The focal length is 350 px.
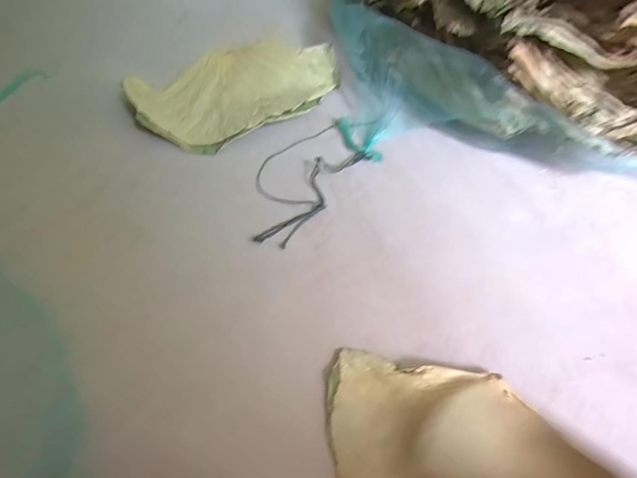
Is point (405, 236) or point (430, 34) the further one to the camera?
point (430, 34)

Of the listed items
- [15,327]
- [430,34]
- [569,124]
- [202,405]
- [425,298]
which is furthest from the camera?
[15,327]

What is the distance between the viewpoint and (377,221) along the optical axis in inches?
24.64

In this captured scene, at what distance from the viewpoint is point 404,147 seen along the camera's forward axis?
2.372ft

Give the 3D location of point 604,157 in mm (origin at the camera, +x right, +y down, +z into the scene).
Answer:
(495, -141, 611)

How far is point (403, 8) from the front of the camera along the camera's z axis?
76.4cm

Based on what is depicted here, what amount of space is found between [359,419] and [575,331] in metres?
0.345

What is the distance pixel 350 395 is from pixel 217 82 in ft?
2.483

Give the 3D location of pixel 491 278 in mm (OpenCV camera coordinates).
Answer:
(272, 63, 556)

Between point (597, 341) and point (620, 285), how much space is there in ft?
0.408

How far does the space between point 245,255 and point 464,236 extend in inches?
14.73

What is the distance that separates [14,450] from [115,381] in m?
0.128

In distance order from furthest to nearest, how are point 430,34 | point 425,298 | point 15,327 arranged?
point 15,327, point 430,34, point 425,298

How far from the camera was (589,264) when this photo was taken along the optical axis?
0.587 m

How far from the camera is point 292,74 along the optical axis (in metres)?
0.868

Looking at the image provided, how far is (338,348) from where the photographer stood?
20.07 inches

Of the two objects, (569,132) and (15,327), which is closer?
(569,132)

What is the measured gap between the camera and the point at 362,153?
72.6 centimetres

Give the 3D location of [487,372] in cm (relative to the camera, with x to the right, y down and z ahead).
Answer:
(22.6, 17.8, 47.3)

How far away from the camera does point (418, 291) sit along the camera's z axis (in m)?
0.549

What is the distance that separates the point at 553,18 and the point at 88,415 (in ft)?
2.865

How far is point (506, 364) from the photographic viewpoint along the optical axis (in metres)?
0.494

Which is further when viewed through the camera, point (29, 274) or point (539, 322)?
point (29, 274)
